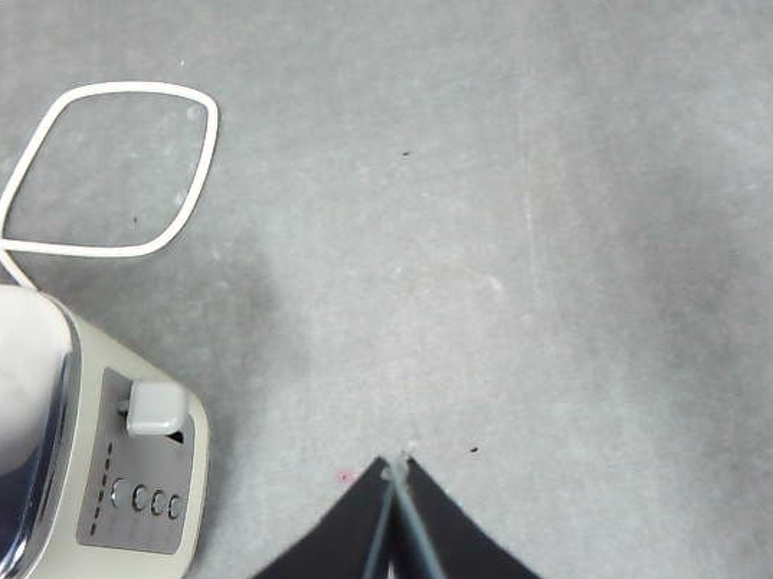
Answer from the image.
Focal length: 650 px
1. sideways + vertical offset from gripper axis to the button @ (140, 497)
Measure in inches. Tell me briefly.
Shift 5.5 in to the left and 5.0 in down.
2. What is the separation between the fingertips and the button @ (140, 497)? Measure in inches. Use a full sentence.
The distance separating the button @ (140, 497) from the fingertips is 10.1 in.
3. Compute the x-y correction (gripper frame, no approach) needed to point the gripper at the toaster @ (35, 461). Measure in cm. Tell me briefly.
Go 15.7 cm to the left and 7.5 cm down.
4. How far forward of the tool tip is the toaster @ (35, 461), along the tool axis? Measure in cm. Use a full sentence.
The remaining forward travel before the fingers are even with the toaster @ (35, 461) is 12.5 cm.
